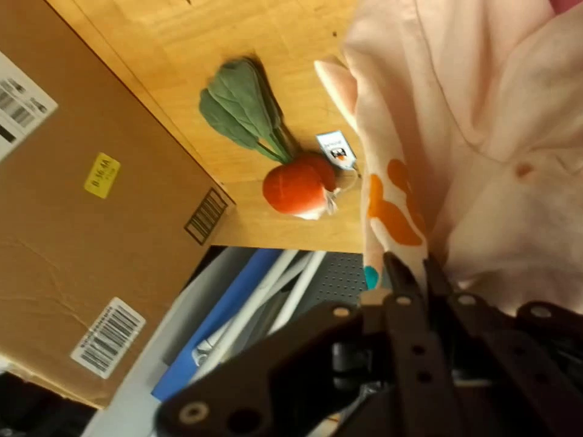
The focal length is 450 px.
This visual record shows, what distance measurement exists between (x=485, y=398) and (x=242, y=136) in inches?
16.92

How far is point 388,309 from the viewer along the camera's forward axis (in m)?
0.121

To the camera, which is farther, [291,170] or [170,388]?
[170,388]

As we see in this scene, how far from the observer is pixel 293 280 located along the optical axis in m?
1.415

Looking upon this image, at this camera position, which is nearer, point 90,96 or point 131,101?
point 90,96

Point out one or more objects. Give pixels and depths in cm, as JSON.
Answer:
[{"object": "large cardboard box", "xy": [91, 219], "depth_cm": 51.4}, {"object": "red toy vegetable", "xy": [296, 185], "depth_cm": 47.2}]

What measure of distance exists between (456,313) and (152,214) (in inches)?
19.71

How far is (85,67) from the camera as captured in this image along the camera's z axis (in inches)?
20.71

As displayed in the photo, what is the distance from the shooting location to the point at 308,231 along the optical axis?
65.0 centimetres

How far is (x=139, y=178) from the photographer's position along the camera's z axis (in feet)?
1.843

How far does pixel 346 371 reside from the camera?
0.121m

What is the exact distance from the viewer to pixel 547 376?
8.5 cm

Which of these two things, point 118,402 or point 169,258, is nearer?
point 169,258

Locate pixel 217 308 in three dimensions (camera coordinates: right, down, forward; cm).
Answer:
(-22.7, 27.8, 140.5)

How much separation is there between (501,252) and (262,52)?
0.343m

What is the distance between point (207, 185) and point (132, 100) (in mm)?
145

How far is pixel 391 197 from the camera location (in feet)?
0.559

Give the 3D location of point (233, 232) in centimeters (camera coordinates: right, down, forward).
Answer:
(-9.5, 2.3, 74.7)
